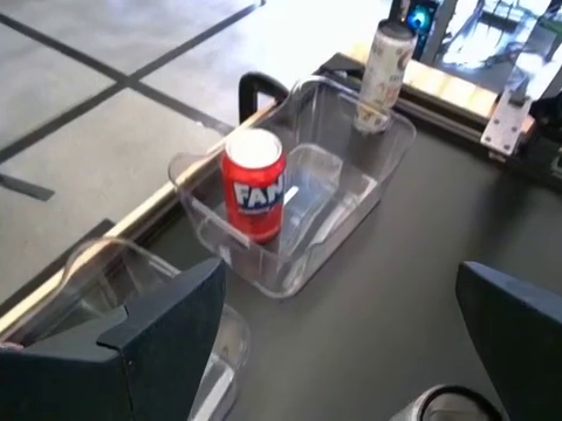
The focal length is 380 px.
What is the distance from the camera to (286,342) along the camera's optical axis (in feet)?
1.27

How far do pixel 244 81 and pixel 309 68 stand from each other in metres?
1.68

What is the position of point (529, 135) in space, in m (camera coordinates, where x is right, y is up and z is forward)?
(0.370, 0.113, 0.536)

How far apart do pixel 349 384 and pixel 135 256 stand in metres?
0.23

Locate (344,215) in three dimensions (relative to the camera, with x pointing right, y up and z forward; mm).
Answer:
(84, -7, 488)

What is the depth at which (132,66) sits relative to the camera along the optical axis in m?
2.10

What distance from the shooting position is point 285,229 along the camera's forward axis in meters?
0.47

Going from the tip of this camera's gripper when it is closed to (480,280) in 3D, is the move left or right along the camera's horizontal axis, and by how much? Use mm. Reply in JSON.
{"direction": "right", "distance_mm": 32}

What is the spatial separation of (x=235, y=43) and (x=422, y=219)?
6.976ft

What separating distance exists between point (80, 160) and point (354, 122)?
148.8 centimetres

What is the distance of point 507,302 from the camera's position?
0.262ft

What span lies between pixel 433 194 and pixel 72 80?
2049 mm

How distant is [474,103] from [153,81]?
1.77 m

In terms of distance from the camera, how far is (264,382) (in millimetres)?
362

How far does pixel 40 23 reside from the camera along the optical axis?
2.32m

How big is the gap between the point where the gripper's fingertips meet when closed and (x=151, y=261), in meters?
0.25

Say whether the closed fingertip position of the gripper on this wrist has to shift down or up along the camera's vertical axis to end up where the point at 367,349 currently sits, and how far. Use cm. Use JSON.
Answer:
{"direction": "down", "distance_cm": 12.3}

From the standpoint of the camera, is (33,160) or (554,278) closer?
(554,278)

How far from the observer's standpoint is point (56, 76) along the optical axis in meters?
2.01

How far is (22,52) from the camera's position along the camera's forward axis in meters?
2.13

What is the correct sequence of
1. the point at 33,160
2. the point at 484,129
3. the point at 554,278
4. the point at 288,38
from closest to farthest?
the point at 554,278
the point at 484,129
the point at 33,160
the point at 288,38

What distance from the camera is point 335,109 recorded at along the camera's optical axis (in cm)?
50.6

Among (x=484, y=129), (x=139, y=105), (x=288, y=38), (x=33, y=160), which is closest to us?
(x=484, y=129)

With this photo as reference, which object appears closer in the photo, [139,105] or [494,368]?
[494,368]

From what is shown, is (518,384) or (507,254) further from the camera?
(507,254)

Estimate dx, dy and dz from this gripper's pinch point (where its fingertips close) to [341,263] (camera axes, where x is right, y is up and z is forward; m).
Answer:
(0.054, -0.043, 0.339)

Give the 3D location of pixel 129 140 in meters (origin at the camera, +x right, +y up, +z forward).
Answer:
(-0.671, 0.310, 1.739)
